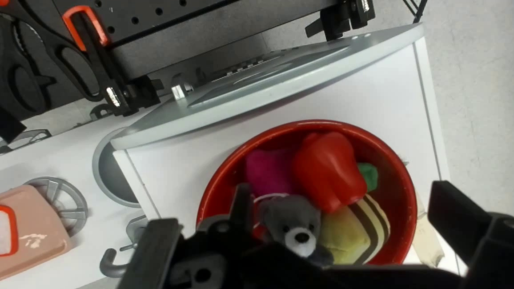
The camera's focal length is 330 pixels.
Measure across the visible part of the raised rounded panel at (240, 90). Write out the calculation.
Actual size ≈ 24.4 cm
Endpoints: (115, 135), (421, 25)
Size in the image = sqrt((421 - 115)^2 + (135 - 25)^2) = 325 px
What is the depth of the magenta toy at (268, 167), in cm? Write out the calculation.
Actual size ≈ 3.1 cm
Endpoints: (267, 150), (271, 194)
Size in the image = sqrt((271 - 267)^2 + (194 - 150)^2) = 44 px
Depth = focal length * actual size / size in the image = 330 * 3.1 / 44 = 23.2 cm
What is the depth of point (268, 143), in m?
0.224
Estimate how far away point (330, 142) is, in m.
0.202
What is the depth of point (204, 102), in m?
0.248
